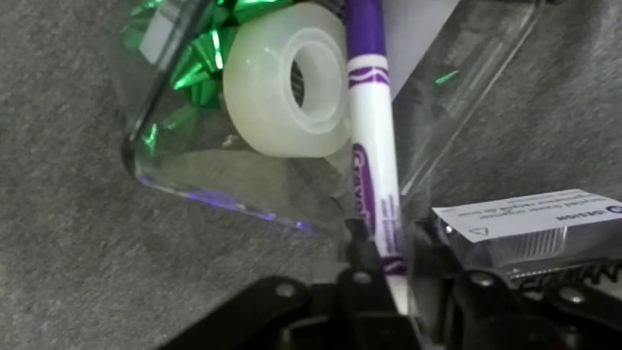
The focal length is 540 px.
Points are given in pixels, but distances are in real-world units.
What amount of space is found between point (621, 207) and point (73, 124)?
24.2 centimetres

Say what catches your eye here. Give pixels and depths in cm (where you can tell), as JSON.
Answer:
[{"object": "clear bin", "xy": [225, 204]}, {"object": "shiny green bow", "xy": [211, 52], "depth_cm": 20.0}, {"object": "purple-capped marker", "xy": [370, 115], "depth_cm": 17.9}, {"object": "white label", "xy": [533, 215], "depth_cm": 24.3}, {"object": "translucent tape roll", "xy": [246, 90], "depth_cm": 19.1}]

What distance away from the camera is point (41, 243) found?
9.28 inches

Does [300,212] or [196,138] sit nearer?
[196,138]

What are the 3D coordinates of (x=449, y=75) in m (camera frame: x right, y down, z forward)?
(0.063, -0.045, 0.246)

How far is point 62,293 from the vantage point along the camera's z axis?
0.807ft

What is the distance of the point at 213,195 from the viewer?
0.245 m

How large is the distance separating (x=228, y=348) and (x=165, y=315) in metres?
0.177

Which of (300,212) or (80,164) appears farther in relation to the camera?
(300,212)

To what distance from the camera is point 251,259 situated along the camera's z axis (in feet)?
0.854

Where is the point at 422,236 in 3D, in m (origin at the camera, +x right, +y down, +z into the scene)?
(0.034, 0.019, 0.164)

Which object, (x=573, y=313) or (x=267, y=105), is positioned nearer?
(x=573, y=313)

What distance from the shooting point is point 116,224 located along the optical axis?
24.0 cm

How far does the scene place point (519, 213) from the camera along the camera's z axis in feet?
0.807

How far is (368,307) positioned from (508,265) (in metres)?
0.112

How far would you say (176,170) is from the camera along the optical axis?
23.7 centimetres

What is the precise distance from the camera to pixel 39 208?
230 millimetres

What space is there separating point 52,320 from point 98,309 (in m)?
0.022
